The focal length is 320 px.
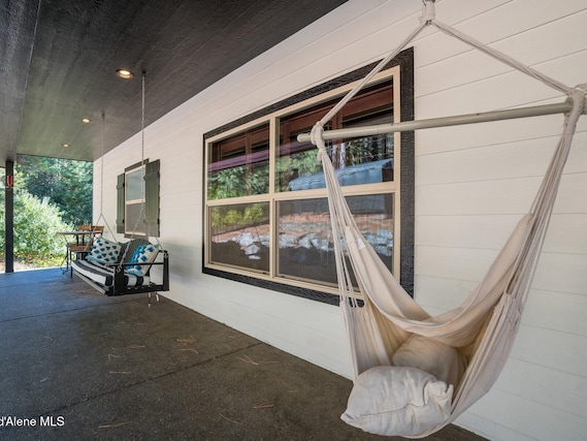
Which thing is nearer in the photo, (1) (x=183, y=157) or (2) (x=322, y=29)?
(2) (x=322, y=29)

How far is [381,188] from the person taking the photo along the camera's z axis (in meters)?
2.07

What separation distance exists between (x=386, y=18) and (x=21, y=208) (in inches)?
456

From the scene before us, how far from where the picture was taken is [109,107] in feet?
13.5

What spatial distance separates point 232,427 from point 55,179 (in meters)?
16.7

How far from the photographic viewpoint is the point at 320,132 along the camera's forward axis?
1.43 metres

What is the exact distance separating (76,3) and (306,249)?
2.38m

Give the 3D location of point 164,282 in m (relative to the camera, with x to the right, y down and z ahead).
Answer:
(-1.45, 0.70, 3.56)

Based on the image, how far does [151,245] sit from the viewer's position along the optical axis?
3.94 meters

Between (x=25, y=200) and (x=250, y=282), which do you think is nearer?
(x=250, y=282)

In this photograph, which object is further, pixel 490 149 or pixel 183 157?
pixel 183 157

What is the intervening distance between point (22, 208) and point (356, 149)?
11.3 metres

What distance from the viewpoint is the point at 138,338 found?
2.96m

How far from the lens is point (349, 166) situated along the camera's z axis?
2303 millimetres

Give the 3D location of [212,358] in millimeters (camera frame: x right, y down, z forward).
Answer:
(-655, 1110, 2541)

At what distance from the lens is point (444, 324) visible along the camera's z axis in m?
1.21

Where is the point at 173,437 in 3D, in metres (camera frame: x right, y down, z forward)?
(-0.61, 1.11, 1.62)

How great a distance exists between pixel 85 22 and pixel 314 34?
173 cm

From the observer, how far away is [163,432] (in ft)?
5.41

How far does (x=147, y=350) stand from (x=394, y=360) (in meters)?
2.20

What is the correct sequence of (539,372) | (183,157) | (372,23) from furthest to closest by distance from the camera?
(183,157) → (372,23) → (539,372)

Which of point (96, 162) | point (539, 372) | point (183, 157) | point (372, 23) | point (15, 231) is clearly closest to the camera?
point (539, 372)

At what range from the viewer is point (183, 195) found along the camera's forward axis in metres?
4.12
